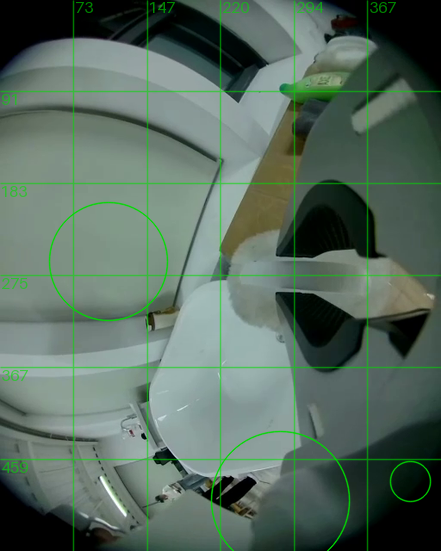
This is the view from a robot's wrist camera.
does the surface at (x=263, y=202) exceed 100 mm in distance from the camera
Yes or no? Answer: yes
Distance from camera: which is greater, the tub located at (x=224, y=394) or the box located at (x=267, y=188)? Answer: the tub
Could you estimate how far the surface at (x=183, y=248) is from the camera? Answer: 585 mm
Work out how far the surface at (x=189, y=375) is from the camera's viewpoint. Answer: 695 mm
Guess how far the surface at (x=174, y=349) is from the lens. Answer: 564 mm
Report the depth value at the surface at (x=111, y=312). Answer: 505 mm
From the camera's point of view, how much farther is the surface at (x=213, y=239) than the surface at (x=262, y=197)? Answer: 295 mm
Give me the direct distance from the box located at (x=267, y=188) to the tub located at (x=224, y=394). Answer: 1141 mm
